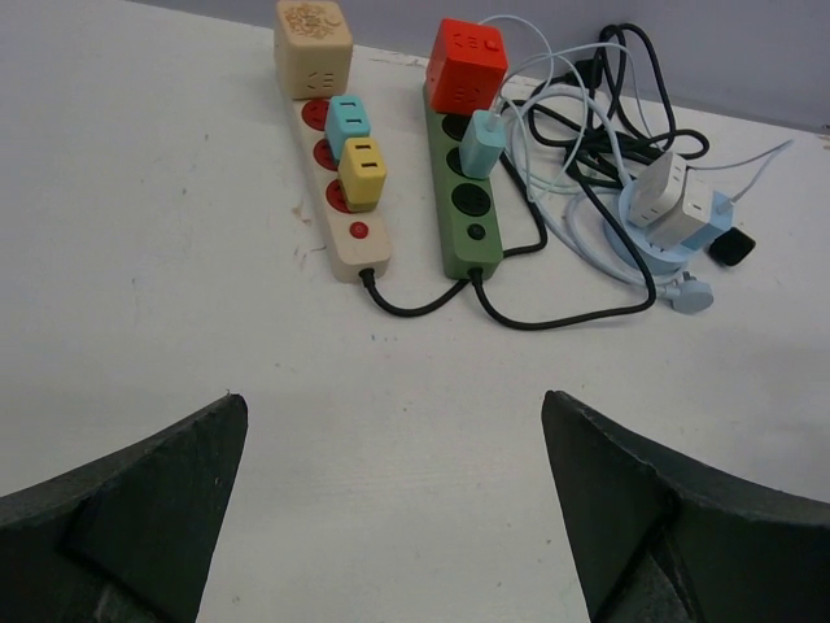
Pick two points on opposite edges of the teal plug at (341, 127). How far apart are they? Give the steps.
Physical span ≈ 3.7 cm
Opposite edges: (326, 133), (368, 119)
Span in the image = √((368 − 326)² + (133 − 119)²) = 44 px
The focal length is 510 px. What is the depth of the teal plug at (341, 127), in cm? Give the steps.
Distance = focal length × physical span ÷ span in the image = 510 × 3.7 ÷ 44 = 42.9 cm
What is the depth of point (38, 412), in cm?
32.0
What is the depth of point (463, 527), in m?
0.362
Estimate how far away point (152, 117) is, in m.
0.436
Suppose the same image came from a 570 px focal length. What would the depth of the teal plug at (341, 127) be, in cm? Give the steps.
Distance = focal length × physical span ÷ span in the image = 570 × 3.7 ÷ 44 = 47.9 cm
